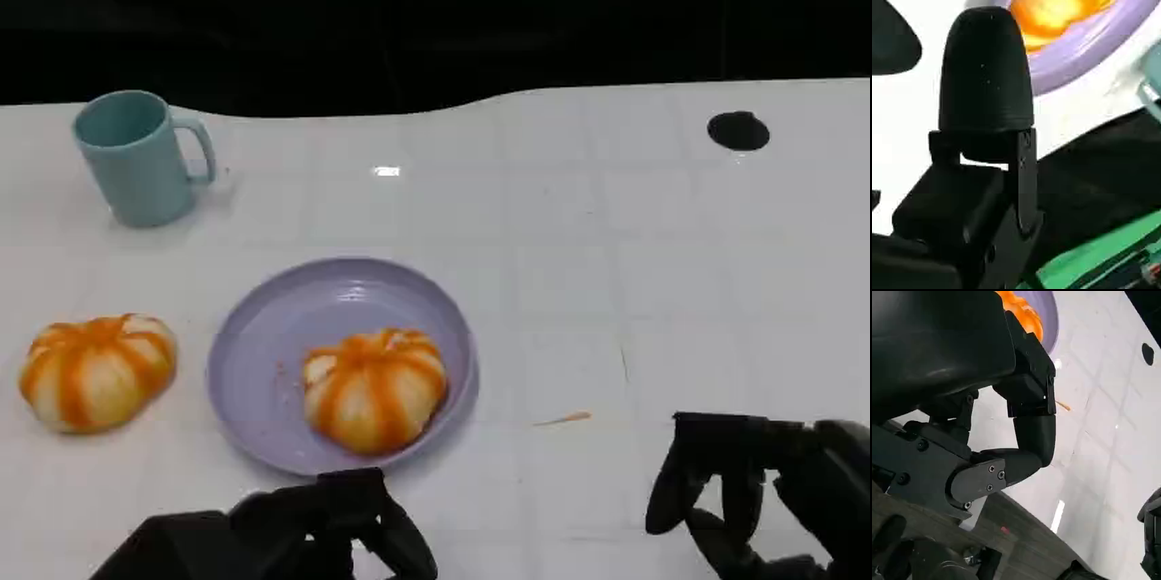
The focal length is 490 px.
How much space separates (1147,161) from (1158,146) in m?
0.043

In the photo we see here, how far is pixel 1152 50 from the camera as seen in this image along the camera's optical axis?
589 millimetres

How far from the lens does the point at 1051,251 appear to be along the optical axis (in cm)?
89.1

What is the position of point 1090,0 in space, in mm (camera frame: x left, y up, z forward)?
(-51, 99, 344)

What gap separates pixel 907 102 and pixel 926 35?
2.57 inches

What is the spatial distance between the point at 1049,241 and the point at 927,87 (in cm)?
58.1

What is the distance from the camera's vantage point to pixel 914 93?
14.72 inches

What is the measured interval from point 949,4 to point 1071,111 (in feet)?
0.969

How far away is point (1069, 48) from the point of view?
45.3cm

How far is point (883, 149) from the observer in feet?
1.333

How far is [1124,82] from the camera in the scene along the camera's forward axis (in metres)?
0.623

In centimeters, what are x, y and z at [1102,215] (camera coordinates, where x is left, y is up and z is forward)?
(-16.1, -13.5, 93.9)

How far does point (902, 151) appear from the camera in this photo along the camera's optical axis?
0.428 m

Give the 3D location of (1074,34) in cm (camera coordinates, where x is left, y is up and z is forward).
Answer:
(-5.1, 9.9, 44.3)

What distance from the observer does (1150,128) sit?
1047 millimetres

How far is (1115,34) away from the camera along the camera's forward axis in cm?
46.5
